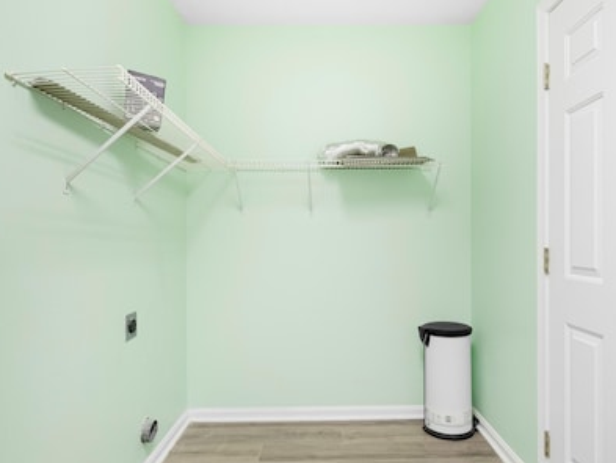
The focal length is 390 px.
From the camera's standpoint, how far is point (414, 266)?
248cm

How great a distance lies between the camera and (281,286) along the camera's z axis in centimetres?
251

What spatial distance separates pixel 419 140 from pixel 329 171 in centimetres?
62

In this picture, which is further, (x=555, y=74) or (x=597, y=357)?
(x=555, y=74)

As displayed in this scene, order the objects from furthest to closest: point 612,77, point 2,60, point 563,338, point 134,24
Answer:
point 134,24
point 563,338
point 612,77
point 2,60

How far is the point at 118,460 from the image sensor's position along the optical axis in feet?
5.36

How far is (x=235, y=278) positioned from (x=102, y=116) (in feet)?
4.37

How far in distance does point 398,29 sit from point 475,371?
2244 millimetres

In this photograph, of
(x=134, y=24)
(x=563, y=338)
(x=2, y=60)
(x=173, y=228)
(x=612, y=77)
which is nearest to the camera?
(x=2, y=60)

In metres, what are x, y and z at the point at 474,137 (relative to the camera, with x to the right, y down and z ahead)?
(1.07, -0.60, 2.45)

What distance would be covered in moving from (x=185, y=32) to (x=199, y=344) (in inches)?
79.6

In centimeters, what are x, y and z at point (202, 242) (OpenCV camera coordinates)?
(-67, 8, 253)

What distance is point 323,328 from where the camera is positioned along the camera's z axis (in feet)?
8.16

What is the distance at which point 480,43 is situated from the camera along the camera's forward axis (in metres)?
2.36

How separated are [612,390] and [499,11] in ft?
6.37

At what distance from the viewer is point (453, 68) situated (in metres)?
2.52

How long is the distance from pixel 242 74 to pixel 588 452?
8.66ft

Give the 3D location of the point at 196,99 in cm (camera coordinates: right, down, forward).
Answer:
(-71, -84, 257)

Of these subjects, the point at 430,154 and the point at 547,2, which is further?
the point at 430,154

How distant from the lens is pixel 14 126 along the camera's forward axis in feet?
3.67

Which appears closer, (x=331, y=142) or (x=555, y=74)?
(x=555, y=74)

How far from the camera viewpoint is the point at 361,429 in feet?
7.61

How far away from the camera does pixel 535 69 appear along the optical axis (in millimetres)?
1744
